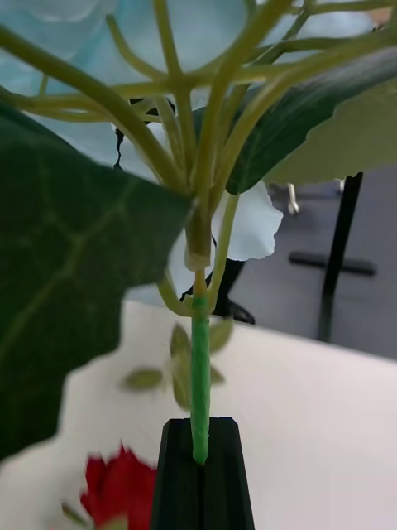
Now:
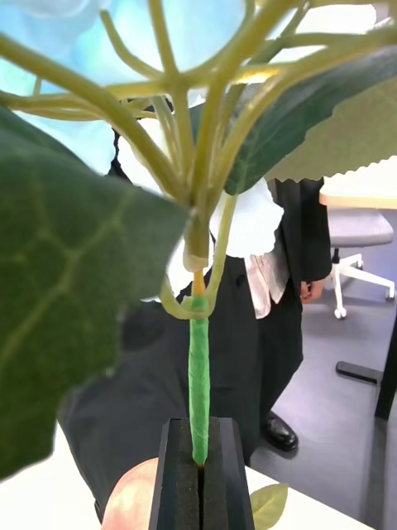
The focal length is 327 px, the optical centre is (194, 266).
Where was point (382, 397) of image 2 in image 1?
[329, 274]
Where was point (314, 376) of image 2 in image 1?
[269, 267]
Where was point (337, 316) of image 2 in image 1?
[291, 212]
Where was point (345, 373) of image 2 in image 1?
[297, 260]
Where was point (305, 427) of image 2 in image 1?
[261, 311]
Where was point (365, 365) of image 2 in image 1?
[315, 252]
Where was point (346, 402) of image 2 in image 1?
[298, 285]
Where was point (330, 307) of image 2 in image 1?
[283, 204]
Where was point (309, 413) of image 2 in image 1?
[265, 299]
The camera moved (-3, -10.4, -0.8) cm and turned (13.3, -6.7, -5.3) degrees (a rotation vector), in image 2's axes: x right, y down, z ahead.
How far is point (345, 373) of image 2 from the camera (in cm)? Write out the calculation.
In image 1: (297, 260)
Lens distortion: small
Corrected for the turn = (297, 260) rotated by (-13.3, 6.7, 5.3) degrees = (341, 351)
Shift in y = 351 - 373 = -22 px
Pixels from centre = 351 - 266 = 85 px
Depth = (focal length × move down - pixels from centre × move ahead) / shift = (327 × (-10.4) - 85 × (-0.8)) / (-22) = (-3400.8 - (-68)) / (-22) = -3332.8 / (-22) = 151.5 cm
